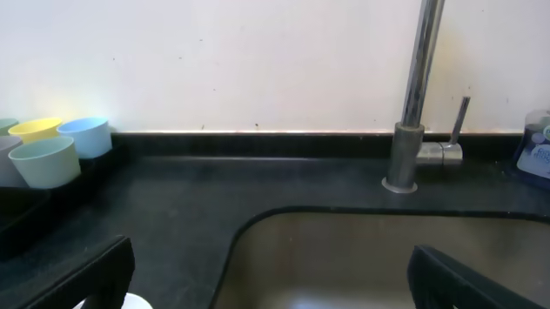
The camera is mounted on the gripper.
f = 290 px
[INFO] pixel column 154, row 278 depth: 28.8 centimetres
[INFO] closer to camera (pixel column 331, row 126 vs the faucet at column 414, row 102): the faucet at column 414, row 102
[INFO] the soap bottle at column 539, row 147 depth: 38.8 centimetres
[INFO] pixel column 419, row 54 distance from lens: 33.6 centimetres
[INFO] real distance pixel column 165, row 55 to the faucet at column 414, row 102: 38.0 centimetres
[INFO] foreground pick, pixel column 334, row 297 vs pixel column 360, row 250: pixel column 334, row 297
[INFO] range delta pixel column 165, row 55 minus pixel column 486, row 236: 14.0 centimetres
